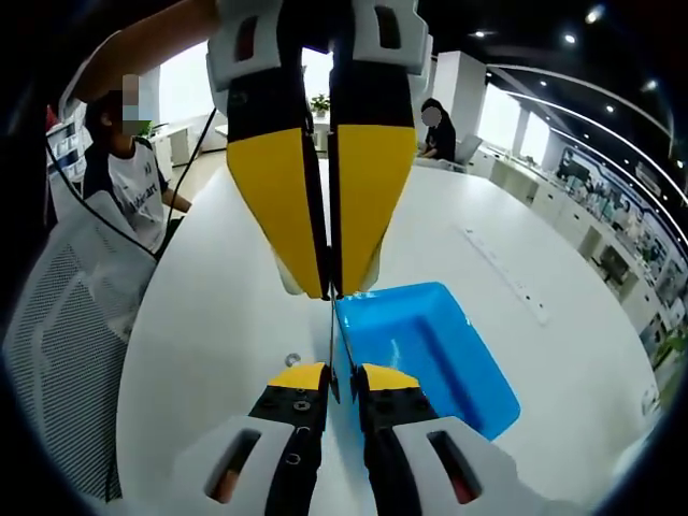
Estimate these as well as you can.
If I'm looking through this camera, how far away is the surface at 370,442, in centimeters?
5.8 centimeters

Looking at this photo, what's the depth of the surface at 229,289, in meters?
0.259 meters

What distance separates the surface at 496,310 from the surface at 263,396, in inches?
12.8 inches

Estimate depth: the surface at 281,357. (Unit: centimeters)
20.3 centimeters

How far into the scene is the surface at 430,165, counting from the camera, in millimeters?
1966 millimeters

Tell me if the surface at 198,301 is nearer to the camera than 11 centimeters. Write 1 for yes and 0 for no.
0

